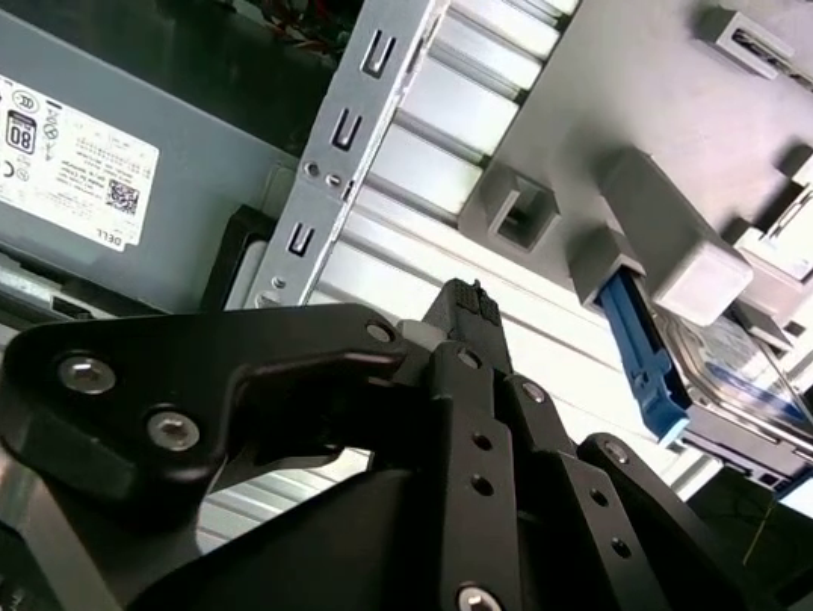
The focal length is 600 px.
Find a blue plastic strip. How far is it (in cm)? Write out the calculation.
Location: (649, 366)
Opposite edges: (625, 365), (666, 349)
Span in pixels = √((666 − 625)² + (365 − 349)²) = 44 px
Actual span ≈ 2.1 cm
Distance from the camera = focal length × actual span / span in pixels = 600 × 2.1 / 44 = 28.6 cm
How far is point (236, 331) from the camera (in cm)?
9.5
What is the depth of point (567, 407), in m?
0.438
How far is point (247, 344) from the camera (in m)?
0.093
